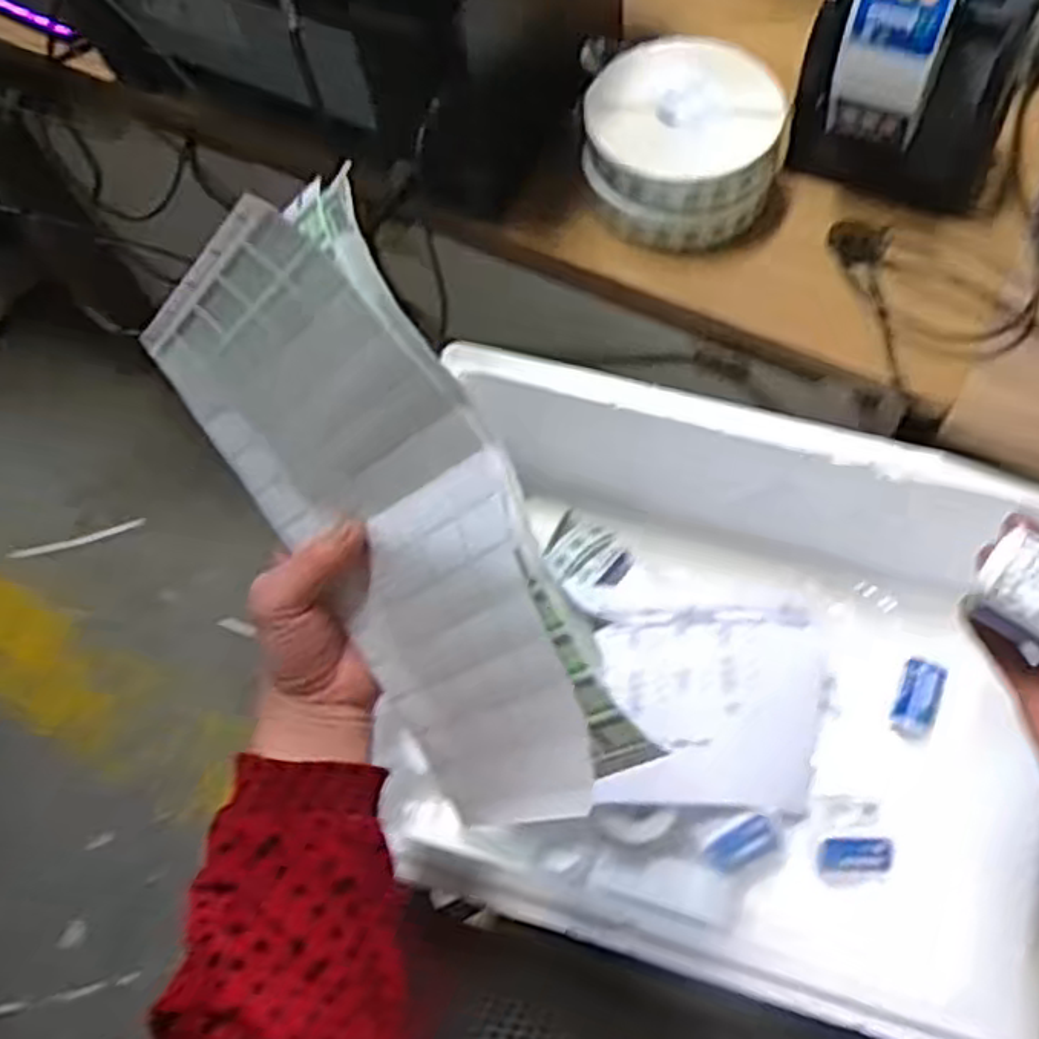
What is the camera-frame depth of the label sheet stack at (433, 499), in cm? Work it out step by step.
Opposite edges: (233, 207), (583, 816)
Physical size parallel to the image plane ≈ 30.6 cm
Apparent size = √((583 − 233)² + (816 − 207)²) = 702 px
Focal length ≈ 930 px
Distance from the camera = focal length × physical size ÷ apparent size = 930 × 30.6 ÷ 702 = 40.5 cm
